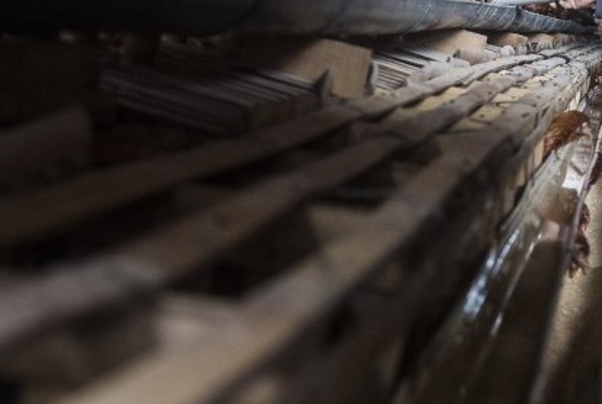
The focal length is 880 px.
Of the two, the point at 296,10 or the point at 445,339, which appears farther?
the point at 296,10

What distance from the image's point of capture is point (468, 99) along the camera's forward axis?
8.67 ft

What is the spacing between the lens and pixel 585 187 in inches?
141

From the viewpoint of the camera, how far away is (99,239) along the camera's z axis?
3.64ft

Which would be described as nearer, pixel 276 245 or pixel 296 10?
pixel 276 245

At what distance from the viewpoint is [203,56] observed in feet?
7.88

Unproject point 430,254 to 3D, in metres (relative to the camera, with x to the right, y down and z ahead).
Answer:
(0.19, 0.08, 1.27)

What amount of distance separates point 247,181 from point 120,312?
2.20 feet

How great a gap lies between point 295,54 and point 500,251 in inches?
34.9

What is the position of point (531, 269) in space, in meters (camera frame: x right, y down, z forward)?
(0.60, 0.17, 2.25)

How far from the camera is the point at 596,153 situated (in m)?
4.67

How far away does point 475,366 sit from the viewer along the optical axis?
1613mm

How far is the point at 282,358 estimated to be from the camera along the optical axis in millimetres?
812

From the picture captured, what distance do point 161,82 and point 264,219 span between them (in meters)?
0.92

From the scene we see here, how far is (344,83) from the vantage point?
2506mm

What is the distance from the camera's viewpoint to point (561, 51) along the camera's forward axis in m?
7.02

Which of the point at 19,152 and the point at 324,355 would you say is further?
the point at 19,152

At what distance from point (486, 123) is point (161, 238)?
59.7 inches

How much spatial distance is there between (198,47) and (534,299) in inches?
48.0

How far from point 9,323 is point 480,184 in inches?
46.8

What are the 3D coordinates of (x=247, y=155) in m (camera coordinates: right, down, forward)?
(-0.09, -0.08, 1.45)

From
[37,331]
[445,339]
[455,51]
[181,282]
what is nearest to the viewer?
[37,331]

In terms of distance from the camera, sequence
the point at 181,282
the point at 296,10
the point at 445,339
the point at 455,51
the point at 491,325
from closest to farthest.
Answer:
the point at 181,282 < the point at 445,339 < the point at 491,325 < the point at 296,10 < the point at 455,51
